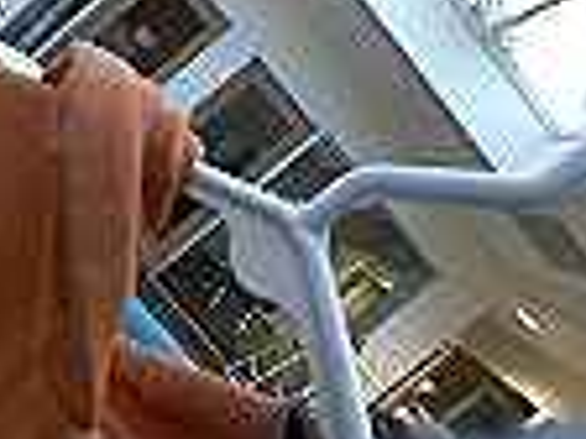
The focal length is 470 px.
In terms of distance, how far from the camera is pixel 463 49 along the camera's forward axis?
11.400 feet

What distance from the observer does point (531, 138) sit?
3616 millimetres

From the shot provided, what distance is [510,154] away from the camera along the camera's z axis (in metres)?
3.60

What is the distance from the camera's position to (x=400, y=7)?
336.0 cm

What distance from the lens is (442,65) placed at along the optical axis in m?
3.45

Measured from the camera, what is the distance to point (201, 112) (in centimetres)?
375.8
